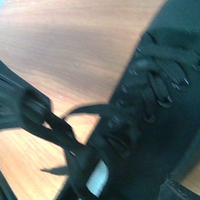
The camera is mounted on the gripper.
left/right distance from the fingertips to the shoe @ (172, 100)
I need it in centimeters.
6.8 cm right.

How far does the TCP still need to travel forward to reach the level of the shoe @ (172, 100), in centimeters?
About 5.9 cm.

